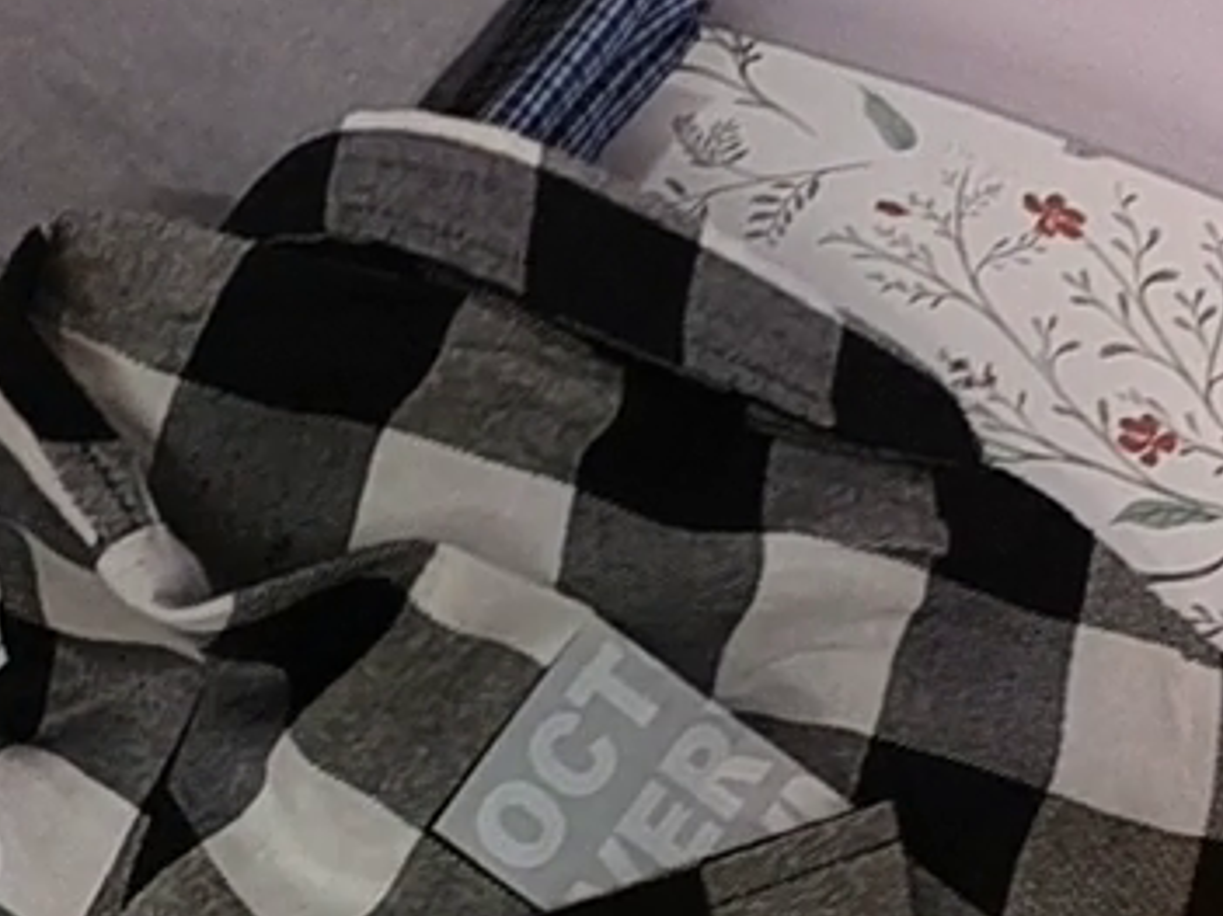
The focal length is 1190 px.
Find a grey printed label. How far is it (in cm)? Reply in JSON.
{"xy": [618, 778], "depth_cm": 21.5}
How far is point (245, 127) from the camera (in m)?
0.218
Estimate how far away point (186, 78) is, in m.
0.221
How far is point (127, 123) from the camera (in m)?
0.215
